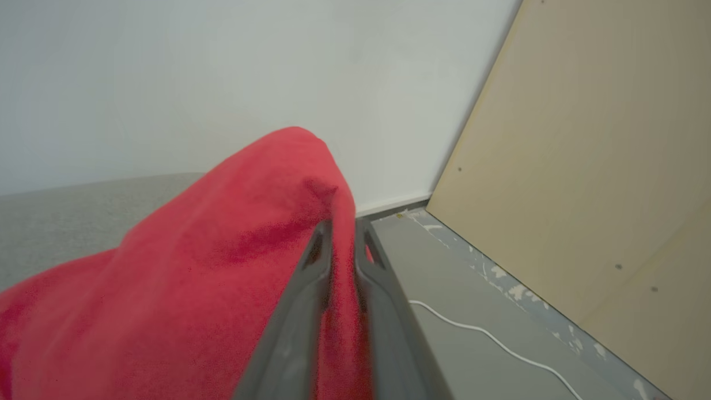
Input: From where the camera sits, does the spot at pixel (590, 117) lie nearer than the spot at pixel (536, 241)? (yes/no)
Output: Yes
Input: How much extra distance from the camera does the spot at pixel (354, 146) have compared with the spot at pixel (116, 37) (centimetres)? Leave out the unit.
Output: 32.6
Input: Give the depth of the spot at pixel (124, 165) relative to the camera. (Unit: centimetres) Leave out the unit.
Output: 44.8
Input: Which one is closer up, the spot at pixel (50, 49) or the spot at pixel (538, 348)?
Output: spot at pixel (50, 49)
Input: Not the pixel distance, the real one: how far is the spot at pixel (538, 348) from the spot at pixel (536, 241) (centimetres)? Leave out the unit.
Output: 29.9
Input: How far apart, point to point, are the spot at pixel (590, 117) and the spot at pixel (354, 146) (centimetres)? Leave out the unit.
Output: 56.7
